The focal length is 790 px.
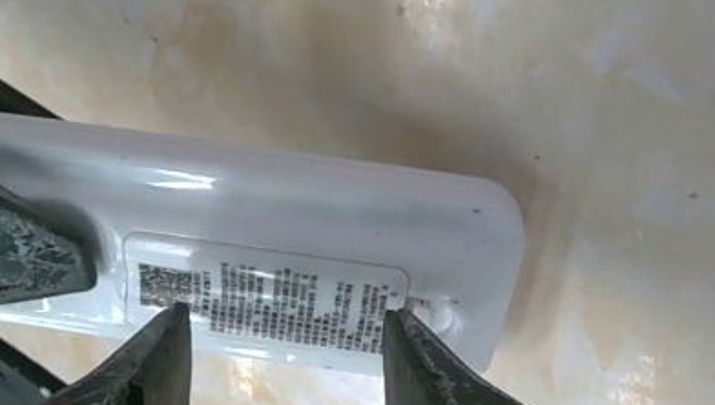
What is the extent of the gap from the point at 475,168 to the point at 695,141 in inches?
1.72

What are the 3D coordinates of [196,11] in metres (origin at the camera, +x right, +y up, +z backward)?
(-0.040, 0.047, -0.194)

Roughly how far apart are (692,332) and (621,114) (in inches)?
1.77

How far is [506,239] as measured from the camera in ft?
0.478

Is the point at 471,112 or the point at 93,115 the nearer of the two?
the point at 471,112

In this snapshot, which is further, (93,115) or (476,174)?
(93,115)

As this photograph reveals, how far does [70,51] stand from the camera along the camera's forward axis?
231mm

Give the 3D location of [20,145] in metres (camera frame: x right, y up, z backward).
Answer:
(-0.064, 0.011, -0.147)

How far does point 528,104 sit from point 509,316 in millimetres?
50

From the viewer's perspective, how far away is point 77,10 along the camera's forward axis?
222 millimetres

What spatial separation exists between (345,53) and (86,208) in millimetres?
65

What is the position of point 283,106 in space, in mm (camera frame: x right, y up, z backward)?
(-18, 23, -191)

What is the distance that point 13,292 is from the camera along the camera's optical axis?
15.0 centimetres

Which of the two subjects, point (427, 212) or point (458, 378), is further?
point (427, 212)

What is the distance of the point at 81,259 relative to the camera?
0.149 meters

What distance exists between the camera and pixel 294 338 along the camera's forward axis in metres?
0.151

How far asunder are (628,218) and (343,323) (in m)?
0.057

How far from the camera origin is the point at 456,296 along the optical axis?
148 mm

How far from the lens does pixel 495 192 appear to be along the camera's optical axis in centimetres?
15.0

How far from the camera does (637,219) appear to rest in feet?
0.494

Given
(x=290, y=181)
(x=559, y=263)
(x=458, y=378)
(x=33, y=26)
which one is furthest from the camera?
(x=33, y=26)

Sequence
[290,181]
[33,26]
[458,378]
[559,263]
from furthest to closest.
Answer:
[33,26] > [559,263] > [290,181] > [458,378]
